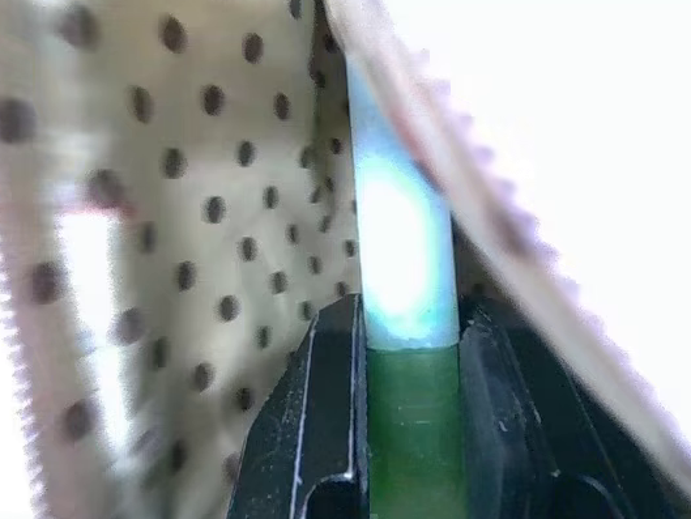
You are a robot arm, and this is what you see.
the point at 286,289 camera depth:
0.093m
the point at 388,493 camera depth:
0.085m
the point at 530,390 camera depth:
0.066m
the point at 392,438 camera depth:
0.084m
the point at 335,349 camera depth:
0.075m
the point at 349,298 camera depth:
0.089m
